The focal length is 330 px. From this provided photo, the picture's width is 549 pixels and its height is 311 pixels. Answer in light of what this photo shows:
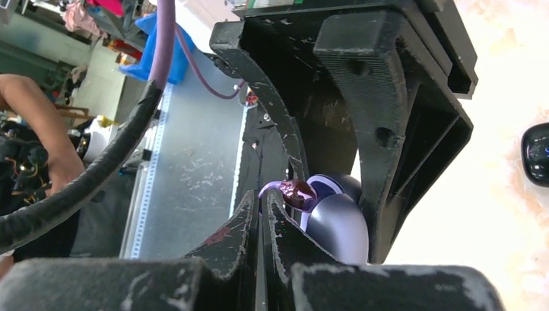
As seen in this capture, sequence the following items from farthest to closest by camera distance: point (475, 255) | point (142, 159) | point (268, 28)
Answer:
point (142, 159)
point (475, 255)
point (268, 28)

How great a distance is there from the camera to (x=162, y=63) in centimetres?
12.4

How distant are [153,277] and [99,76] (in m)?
5.086

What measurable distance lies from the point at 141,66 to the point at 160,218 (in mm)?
382

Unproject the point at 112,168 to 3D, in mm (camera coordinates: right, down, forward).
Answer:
(-54, 4, 108)

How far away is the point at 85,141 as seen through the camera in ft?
3.452

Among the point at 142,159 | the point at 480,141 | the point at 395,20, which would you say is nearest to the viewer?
the point at 395,20

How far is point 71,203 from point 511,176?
33.4cm

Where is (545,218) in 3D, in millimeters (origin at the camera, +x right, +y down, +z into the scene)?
(221, 51, 268)

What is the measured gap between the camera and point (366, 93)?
10.0 centimetres

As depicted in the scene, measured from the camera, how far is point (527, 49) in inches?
12.10

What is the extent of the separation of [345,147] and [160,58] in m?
0.104

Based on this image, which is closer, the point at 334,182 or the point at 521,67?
the point at 334,182

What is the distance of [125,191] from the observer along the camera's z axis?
3.191ft

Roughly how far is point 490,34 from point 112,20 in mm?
3701

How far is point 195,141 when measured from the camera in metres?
0.728

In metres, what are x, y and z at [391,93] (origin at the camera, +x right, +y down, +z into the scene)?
(0.033, -0.018, 0.094)

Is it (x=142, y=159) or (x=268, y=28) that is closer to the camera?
(x=268, y=28)

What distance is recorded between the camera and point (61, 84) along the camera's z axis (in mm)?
4739

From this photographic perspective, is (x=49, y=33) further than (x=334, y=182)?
Yes

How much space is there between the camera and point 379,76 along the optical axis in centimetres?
8.9

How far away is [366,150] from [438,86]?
3.2 centimetres

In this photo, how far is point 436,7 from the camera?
0.085m
